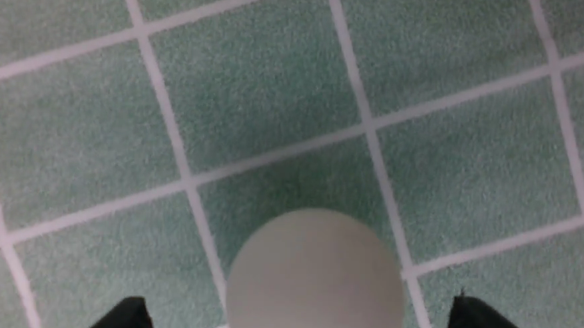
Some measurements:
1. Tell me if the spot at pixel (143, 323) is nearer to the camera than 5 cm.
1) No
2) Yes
1) No
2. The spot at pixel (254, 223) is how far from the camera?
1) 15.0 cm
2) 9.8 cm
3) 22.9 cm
1) 15.0 cm
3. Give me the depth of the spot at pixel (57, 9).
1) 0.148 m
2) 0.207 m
1) 0.148 m
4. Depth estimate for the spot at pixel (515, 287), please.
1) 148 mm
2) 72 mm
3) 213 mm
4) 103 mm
1) 148 mm
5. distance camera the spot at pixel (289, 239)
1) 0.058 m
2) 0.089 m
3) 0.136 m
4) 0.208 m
3) 0.136 m
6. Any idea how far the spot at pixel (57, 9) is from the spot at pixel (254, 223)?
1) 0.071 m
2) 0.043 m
1) 0.071 m
